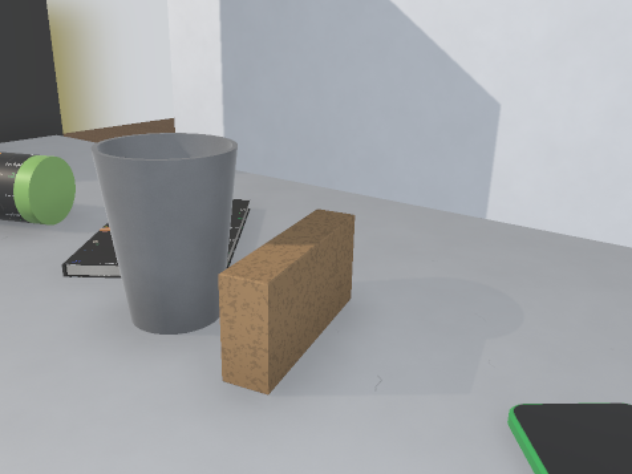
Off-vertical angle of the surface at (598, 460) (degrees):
90
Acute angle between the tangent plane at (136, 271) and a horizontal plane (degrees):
83
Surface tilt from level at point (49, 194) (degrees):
90
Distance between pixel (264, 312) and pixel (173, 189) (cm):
8.6
